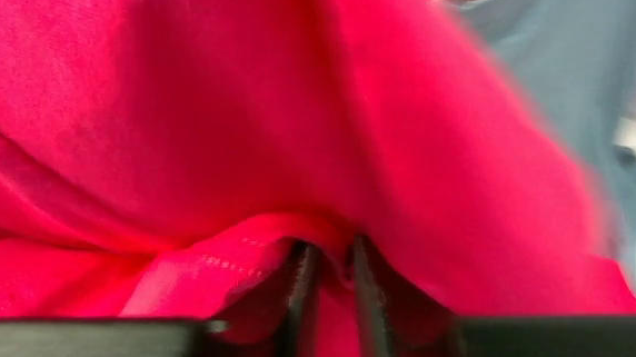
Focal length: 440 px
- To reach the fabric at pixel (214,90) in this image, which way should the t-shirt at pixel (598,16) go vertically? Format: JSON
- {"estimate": "down"}
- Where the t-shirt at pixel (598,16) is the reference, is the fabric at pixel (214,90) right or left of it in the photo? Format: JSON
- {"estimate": "left"}
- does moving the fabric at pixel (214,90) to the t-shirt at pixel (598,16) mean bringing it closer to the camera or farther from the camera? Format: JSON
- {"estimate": "farther"}
